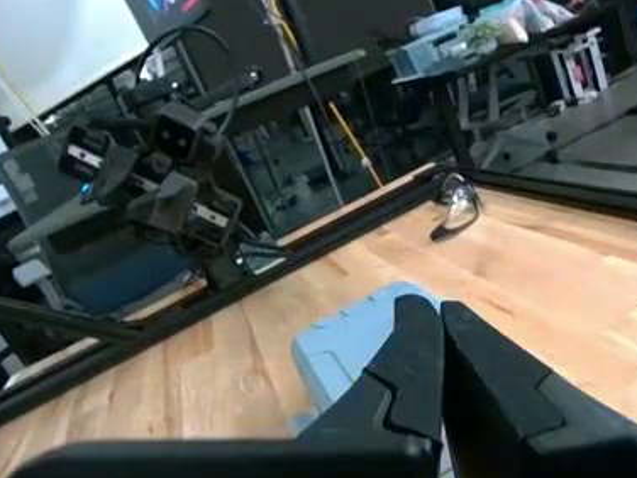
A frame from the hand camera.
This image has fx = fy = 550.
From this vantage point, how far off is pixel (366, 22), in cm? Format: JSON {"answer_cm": 278.2}
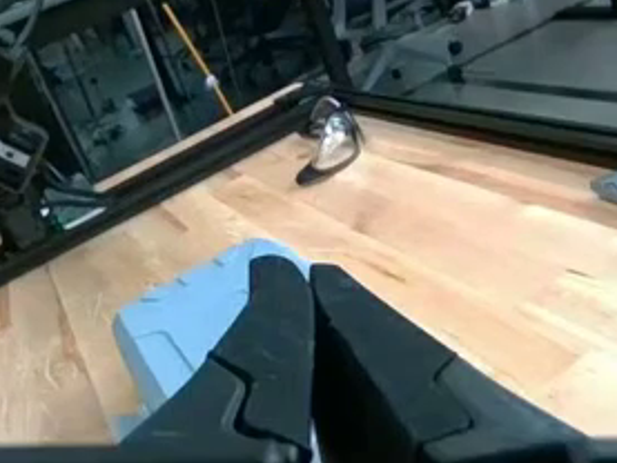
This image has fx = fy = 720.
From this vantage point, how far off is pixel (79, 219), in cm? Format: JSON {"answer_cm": 74.1}
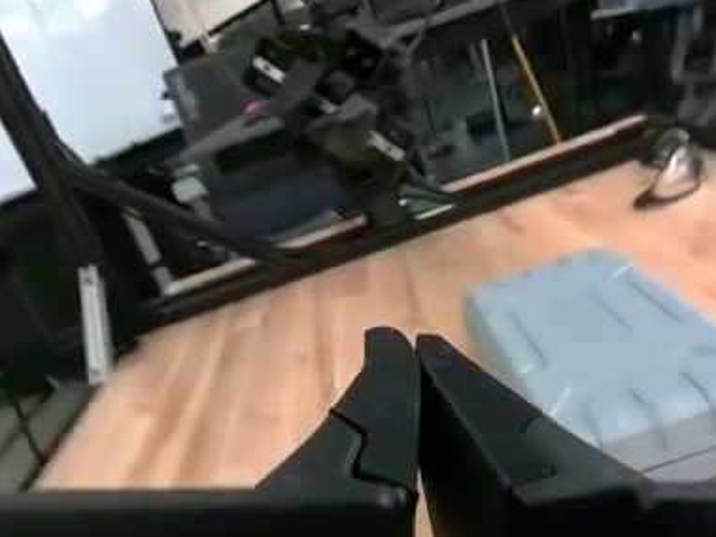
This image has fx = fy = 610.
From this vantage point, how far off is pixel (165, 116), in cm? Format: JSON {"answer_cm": 327.7}
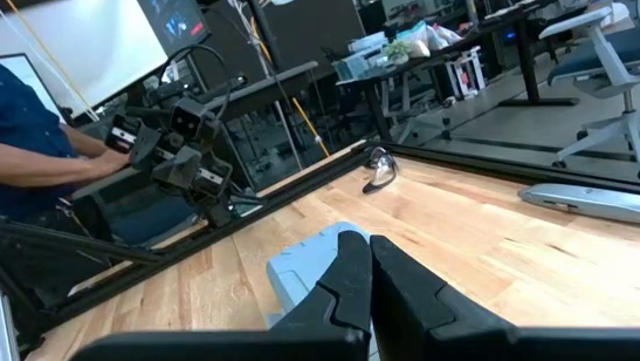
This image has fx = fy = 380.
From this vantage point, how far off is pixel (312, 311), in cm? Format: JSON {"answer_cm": 6.3}
